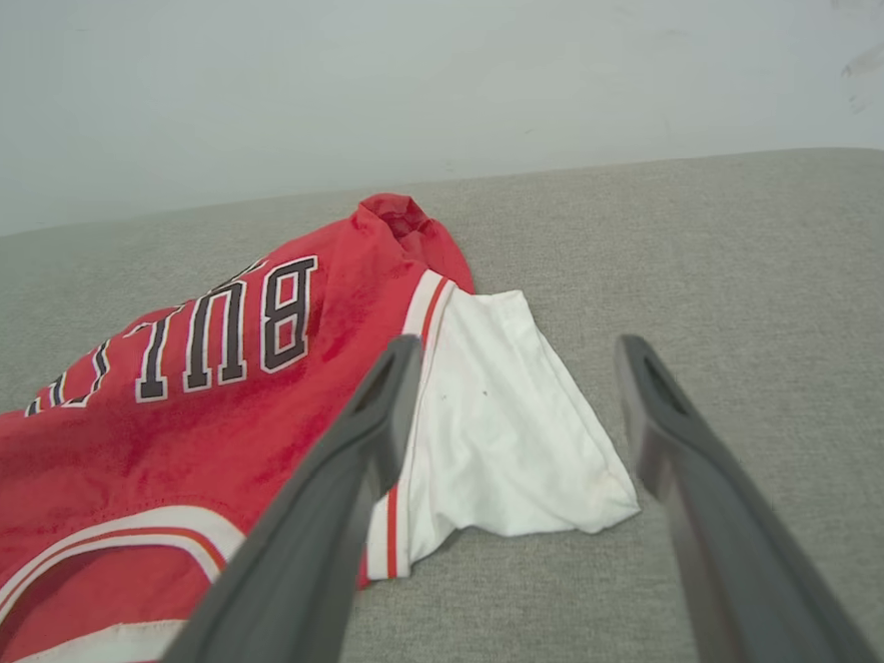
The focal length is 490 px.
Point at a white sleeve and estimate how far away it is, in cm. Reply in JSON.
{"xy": [513, 473], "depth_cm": 21.5}
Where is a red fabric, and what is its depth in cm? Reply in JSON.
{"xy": [59, 470], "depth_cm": 22.4}
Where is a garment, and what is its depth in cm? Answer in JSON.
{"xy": [63, 523], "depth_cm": 21.5}
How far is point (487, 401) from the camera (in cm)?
23.5
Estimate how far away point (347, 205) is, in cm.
44.5
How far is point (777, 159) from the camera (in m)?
0.424
